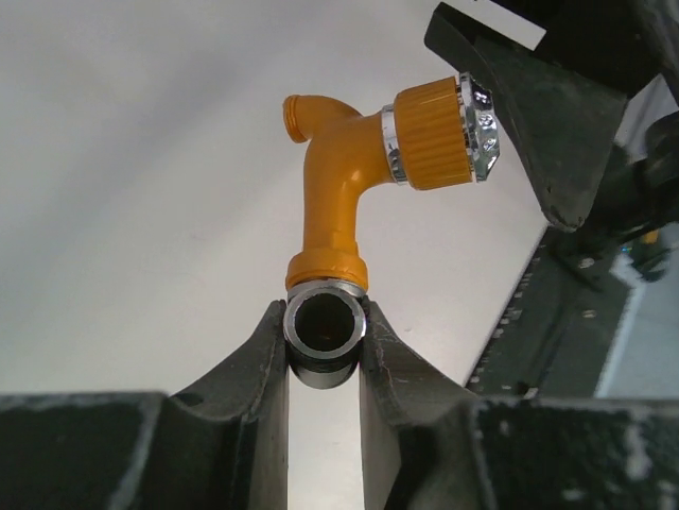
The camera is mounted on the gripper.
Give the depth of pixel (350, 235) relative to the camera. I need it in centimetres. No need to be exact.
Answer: about 17 cm
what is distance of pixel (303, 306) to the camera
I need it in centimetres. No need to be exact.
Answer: about 13 cm
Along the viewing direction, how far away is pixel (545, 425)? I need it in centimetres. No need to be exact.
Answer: about 3 cm
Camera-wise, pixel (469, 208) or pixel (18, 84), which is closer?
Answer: pixel (18, 84)
